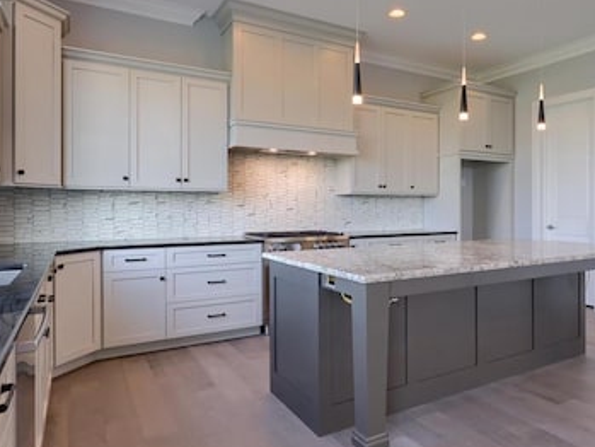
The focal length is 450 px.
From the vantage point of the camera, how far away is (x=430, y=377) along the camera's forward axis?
2.62 meters

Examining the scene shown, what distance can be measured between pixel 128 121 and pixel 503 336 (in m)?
3.25

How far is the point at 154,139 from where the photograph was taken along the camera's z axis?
3.88m

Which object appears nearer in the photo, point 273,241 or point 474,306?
point 474,306

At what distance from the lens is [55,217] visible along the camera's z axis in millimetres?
3904

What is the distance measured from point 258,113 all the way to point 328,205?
140 cm

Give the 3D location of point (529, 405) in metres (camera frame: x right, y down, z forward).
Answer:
(1.35, 1.05, 2.50)

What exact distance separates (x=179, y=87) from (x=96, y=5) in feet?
3.21

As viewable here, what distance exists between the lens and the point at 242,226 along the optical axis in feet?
15.0

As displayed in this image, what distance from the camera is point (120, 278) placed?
359cm

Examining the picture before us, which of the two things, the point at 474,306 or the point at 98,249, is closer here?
the point at 474,306

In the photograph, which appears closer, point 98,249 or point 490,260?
point 490,260

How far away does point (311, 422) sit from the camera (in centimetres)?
241

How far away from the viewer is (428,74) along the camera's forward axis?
5.54 metres

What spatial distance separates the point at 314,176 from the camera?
193 inches

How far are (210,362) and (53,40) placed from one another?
2576mm

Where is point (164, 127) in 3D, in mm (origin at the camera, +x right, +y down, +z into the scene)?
(-1069, -807, 3909)

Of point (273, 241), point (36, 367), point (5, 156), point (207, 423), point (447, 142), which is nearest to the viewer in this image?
point (36, 367)

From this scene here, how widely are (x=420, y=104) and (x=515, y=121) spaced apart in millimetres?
1282

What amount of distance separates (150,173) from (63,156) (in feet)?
2.00

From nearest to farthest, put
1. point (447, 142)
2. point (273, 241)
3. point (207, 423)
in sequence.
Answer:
1. point (207, 423)
2. point (273, 241)
3. point (447, 142)

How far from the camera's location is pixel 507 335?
2874 millimetres

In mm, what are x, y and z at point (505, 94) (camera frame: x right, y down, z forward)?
(2569, -1583, 5219)
